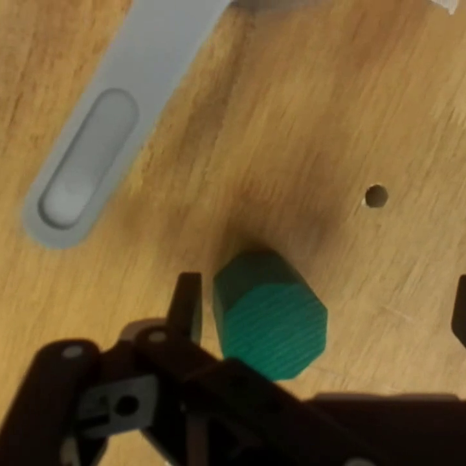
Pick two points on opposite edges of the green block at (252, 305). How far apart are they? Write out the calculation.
Real span ≈ 5.0 cm
Endpoints: (220, 270), (307, 366)
Span in pixels = √((307 - 220)² + (366 - 270)²) = 130 px
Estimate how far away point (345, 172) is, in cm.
19.2
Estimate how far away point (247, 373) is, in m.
0.094
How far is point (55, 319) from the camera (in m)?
0.191
